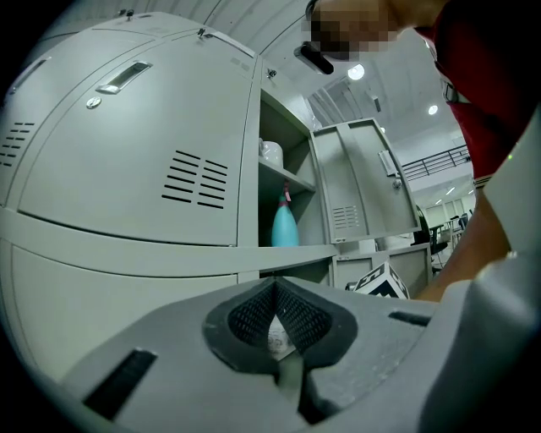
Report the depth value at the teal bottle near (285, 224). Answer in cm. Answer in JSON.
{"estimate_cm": 37.0}

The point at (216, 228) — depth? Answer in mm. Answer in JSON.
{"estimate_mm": 132}

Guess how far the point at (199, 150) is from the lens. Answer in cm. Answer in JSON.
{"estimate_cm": 13.4}

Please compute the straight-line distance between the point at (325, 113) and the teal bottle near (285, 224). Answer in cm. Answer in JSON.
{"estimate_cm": 482.6}

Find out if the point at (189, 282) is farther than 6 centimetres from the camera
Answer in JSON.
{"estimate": true}

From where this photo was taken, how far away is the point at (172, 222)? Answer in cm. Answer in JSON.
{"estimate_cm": 10.3}

